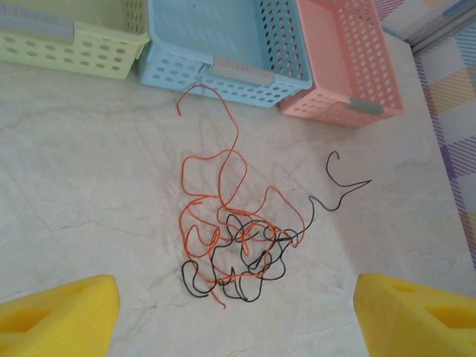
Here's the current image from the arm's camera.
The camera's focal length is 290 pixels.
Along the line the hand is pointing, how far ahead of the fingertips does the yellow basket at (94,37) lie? 212 millimetres more.
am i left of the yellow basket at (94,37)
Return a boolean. false
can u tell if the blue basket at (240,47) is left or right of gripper Looks like right.
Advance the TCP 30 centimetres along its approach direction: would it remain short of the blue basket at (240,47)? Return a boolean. true
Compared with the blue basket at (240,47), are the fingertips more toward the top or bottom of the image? The fingertips are nearer the bottom of the image than the blue basket at (240,47).
